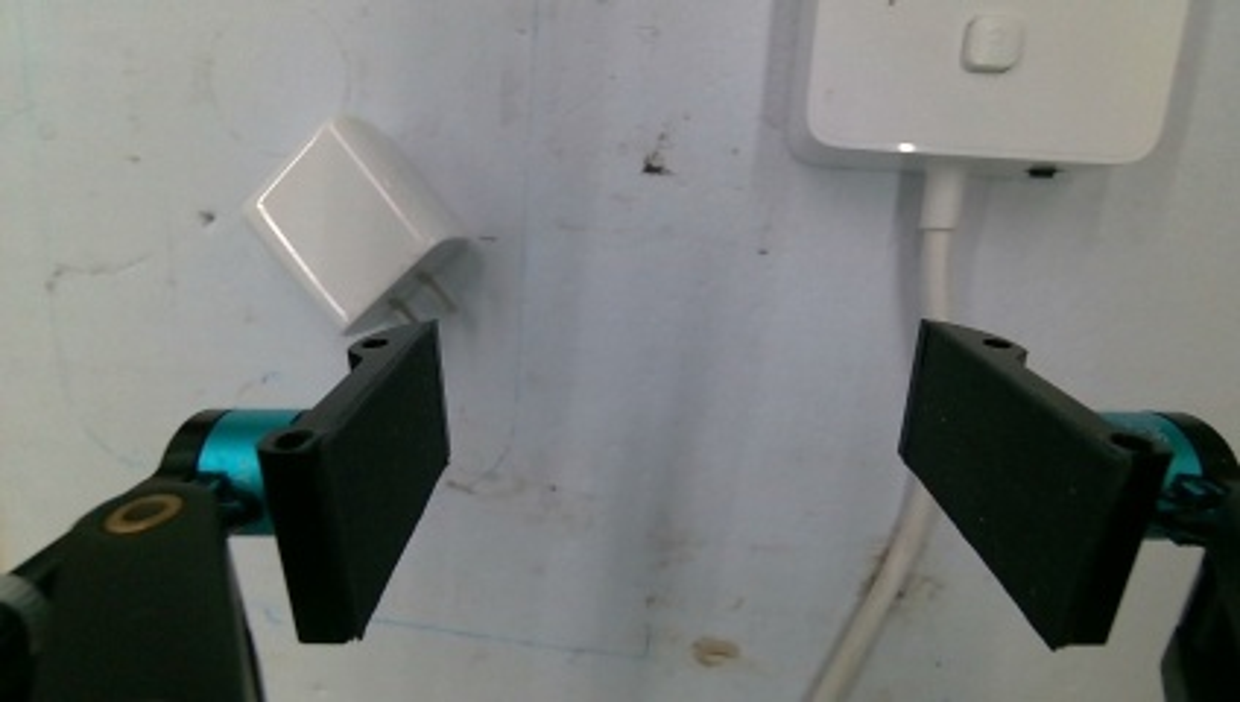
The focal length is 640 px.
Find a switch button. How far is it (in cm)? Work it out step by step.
Position in the image: (992, 51)
Opposite edges: (963, 43), (1022, 43)
Apparent size = 1022 − 963 = 59 px
True size ≈ 1.4 cm
Distance = focal length × true size / apparent size = 640 × 1.4 / 59 = 15.2 cm
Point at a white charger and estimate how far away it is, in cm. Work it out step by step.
Position in the image: (349, 217)
Opposite edges: (307, 289), (426, 182)
Apparent size = √((426 − 307)² + (289 − 182)²) = 160 px
True size ≈ 4.9 cm
Distance = focal length × true size / apparent size = 640 × 4.9 / 160 = 19.6 cm
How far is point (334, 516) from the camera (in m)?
0.070
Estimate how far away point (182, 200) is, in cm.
22.0
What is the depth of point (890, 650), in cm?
21.3
